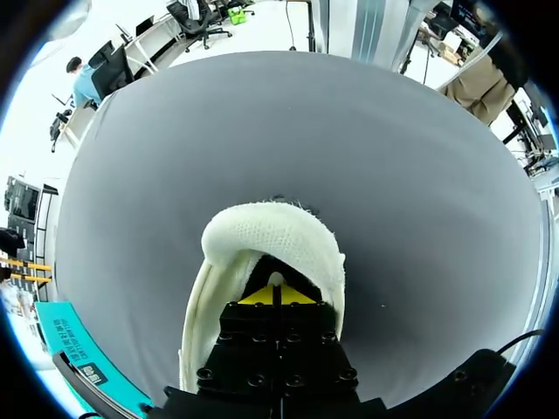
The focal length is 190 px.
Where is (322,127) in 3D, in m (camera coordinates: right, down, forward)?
(0.049, -0.095, 0.182)

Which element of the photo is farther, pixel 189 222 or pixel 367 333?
pixel 189 222

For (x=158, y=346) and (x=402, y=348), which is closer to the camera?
(x=402, y=348)

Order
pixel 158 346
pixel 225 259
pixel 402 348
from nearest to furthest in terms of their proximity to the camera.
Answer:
pixel 225 259, pixel 402 348, pixel 158 346

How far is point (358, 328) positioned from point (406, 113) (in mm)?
261

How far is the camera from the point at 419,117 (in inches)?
6.72

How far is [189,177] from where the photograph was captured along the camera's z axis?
0.191m

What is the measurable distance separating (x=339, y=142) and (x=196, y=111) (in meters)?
0.198

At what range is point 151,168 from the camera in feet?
0.673

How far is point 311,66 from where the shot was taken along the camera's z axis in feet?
0.686

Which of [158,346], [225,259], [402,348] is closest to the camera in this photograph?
[225,259]

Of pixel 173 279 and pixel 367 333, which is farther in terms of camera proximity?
pixel 173 279

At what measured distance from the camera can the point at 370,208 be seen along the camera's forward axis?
0.516 feet

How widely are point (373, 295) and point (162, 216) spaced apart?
236mm

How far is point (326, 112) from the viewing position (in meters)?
0.186

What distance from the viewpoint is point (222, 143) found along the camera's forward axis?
7.65 inches

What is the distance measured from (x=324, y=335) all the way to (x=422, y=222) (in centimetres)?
15.8

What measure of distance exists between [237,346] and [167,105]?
0.346m

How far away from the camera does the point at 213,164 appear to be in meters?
0.189

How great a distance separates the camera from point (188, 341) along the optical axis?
85 mm

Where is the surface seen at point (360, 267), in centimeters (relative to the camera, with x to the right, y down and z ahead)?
(7.3, 4.7, 14.7)

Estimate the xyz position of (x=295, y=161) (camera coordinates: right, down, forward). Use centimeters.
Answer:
(1.7, -5.1, 17.7)

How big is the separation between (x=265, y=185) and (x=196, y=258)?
10.1cm
